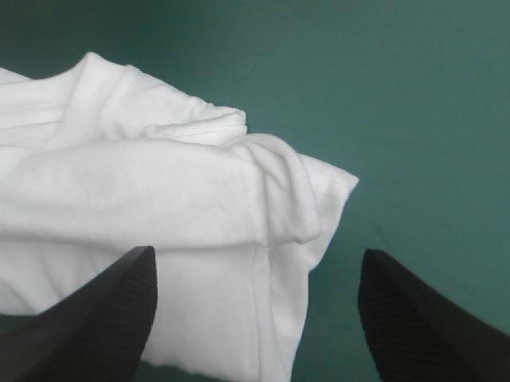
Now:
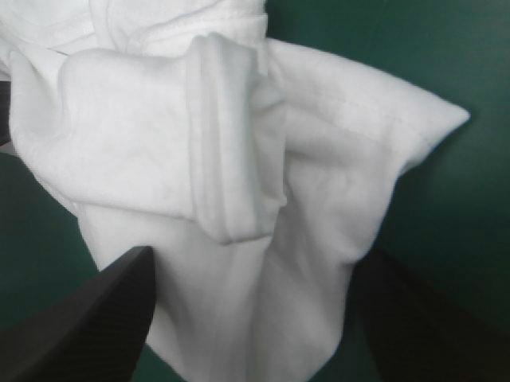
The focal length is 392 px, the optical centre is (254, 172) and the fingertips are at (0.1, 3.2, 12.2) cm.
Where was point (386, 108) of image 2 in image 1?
[328, 177]
